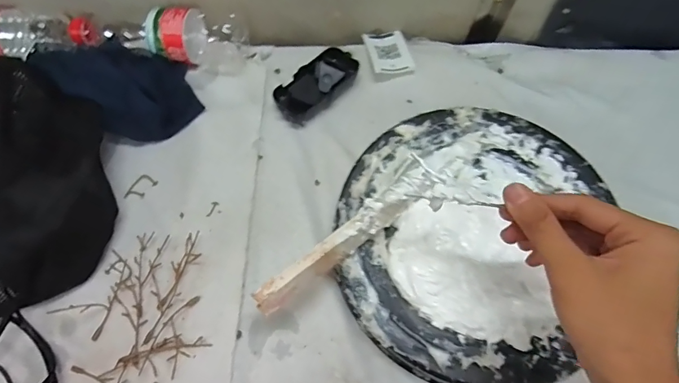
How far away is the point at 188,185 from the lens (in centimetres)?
46.7

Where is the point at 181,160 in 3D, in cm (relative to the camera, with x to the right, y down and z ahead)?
(-18.2, -3.6, 47.9)

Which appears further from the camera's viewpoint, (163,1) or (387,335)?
(163,1)

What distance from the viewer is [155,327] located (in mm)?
408

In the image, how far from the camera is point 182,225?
1.473 feet

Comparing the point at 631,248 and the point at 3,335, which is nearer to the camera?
the point at 631,248

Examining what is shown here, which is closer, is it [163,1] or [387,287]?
[387,287]

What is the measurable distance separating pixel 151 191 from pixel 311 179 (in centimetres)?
18.1

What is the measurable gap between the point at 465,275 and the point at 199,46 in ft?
1.38

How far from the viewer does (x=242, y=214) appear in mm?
455

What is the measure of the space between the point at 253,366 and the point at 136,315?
12.9 cm

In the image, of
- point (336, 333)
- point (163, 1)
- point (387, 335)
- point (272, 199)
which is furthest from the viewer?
point (163, 1)

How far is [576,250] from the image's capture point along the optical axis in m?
0.24

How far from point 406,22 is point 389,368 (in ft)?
1.37

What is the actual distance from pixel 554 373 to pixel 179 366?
0.34 metres

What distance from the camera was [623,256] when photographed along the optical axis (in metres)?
0.24

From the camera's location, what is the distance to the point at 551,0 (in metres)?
0.51

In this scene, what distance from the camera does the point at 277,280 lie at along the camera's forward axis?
1.140 ft

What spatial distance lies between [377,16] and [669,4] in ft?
1.22

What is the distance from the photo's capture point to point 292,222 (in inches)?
17.74

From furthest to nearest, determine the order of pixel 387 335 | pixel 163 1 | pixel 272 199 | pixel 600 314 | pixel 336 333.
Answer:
1. pixel 163 1
2. pixel 272 199
3. pixel 336 333
4. pixel 387 335
5. pixel 600 314

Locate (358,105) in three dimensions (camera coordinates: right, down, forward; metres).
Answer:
(0.024, -0.104, 0.503)

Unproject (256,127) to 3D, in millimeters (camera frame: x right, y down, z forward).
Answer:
(-99, -76, 496)
